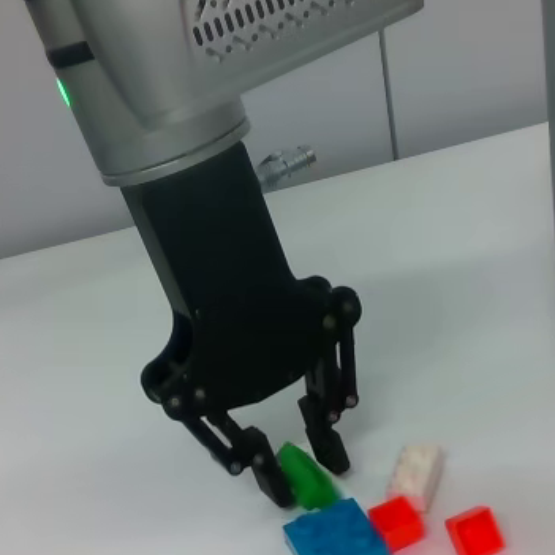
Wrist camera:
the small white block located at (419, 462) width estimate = 1.8 centimetres.
